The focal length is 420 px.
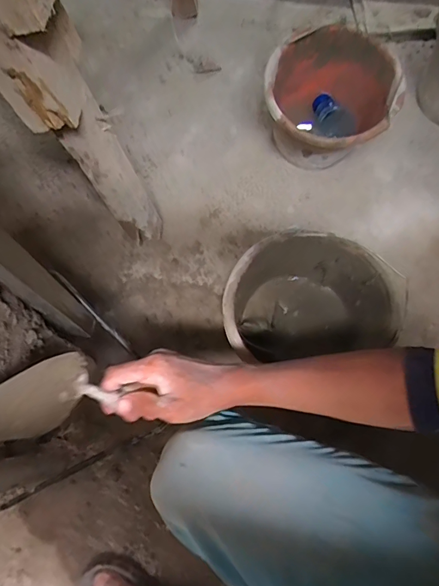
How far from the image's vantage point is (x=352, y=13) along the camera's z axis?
889 mm

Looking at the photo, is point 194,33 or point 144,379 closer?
point 144,379

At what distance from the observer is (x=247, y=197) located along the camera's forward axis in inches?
31.06

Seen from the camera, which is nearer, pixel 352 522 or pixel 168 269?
pixel 352 522

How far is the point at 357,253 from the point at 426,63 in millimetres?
453

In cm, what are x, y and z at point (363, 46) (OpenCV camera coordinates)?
(23.9, -40.7, 68.9)

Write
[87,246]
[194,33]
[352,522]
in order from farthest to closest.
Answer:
[194,33] → [87,246] → [352,522]

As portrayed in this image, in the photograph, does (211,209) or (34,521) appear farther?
(211,209)

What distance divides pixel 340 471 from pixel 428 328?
1.594ft

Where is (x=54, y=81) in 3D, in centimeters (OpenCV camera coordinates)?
(-17.2, -22.1, 43.4)

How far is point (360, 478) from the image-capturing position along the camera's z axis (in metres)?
0.406

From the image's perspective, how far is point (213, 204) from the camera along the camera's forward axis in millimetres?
782

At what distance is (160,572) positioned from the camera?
0.618 m

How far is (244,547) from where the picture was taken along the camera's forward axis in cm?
38.4

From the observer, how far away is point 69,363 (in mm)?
392

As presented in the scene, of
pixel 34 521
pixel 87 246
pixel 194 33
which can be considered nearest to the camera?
pixel 34 521

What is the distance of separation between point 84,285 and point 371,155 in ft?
1.895

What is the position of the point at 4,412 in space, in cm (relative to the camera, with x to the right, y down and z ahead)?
(-17.8, 9.9, 34.4)

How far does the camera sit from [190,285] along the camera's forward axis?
73.9 centimetres

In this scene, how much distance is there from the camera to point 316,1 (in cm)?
93.7

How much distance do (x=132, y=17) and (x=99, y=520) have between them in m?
0.980

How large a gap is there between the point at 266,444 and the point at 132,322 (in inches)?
14.21

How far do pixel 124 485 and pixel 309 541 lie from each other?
0.355 metres
